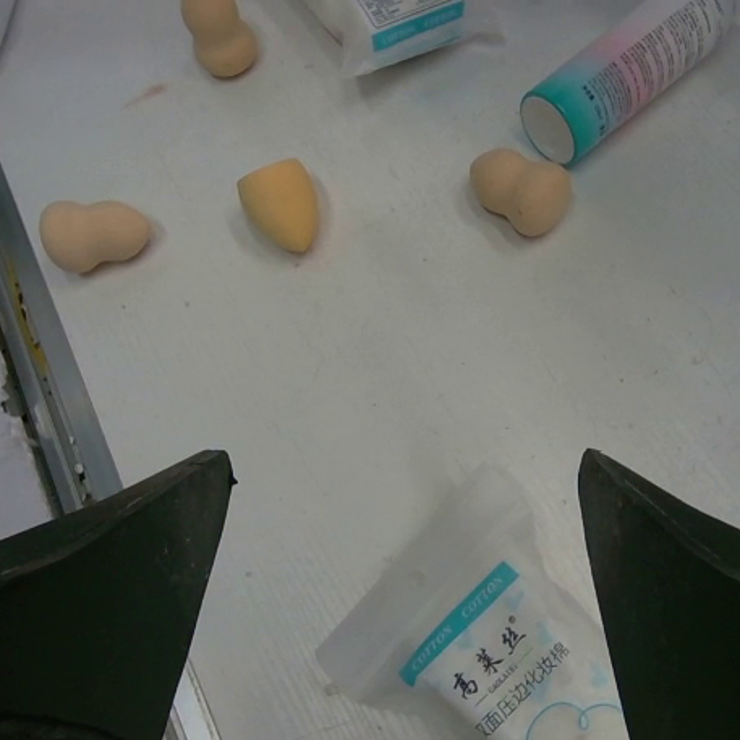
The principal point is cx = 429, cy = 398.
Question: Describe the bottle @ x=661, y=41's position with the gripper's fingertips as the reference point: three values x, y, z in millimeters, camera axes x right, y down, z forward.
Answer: [128, -204, 181]

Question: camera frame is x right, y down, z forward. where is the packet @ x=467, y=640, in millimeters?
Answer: [15, 94, 246]

